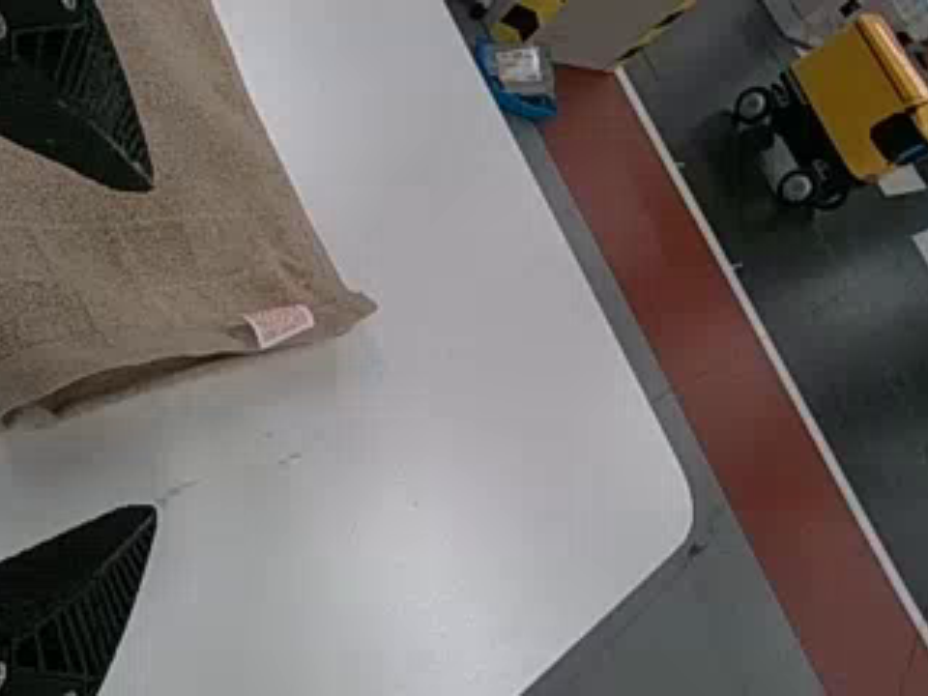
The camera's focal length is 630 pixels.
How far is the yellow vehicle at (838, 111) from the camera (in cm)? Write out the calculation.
True span: about 70.9 cm
Endpoints: (810, 57), (874, 177)
Span in the image = sqrt((874 - 810)^2 + (177 - 57)^2) = 136 px
Distance = focal length * true span / span in the image = 630 * 70.9 / 136 = 328.4 cm
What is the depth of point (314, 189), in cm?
33.5
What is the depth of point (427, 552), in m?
0.287
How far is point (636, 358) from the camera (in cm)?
202.8
